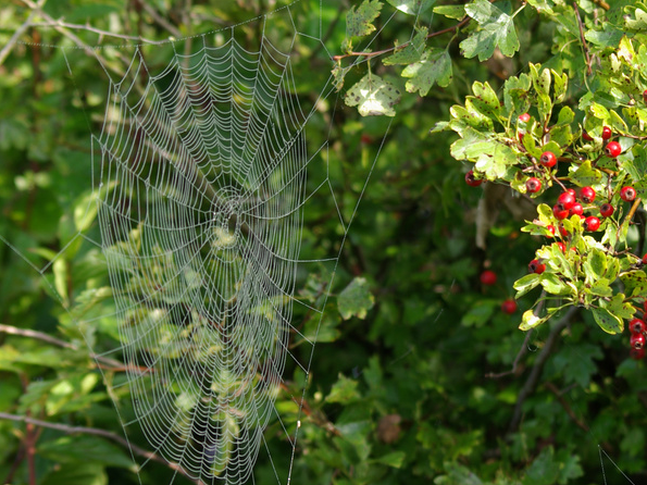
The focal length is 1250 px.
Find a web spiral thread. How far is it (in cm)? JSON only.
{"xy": [203, 246], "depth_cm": 90.1}
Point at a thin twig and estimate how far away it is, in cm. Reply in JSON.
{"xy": [539, 364], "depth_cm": 73.2}
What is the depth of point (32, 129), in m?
0.992
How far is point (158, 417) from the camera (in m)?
0.826
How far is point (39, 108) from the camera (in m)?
0.977
